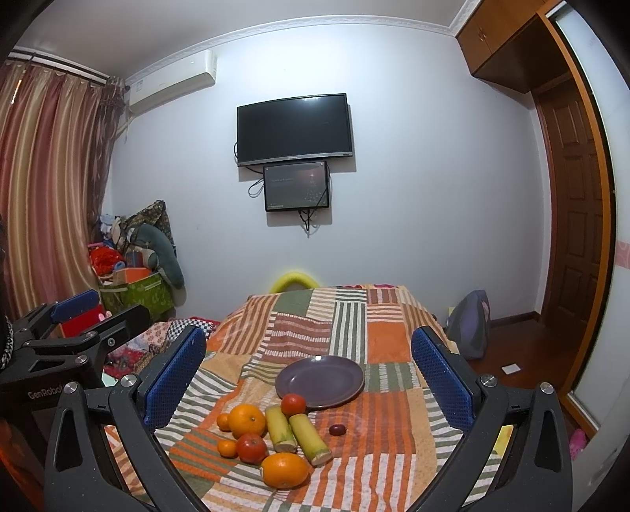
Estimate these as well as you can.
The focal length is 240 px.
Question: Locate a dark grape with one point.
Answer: (337, 429)

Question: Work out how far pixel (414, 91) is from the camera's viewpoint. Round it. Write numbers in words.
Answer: one hundred twenty-six centimetres

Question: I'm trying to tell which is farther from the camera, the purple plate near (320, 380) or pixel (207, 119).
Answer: pixel (207, 119)

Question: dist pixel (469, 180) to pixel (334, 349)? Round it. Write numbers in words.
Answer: one hundred forty-nine centimetres

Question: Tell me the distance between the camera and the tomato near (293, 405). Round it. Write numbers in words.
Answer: thirty-seven centimetres

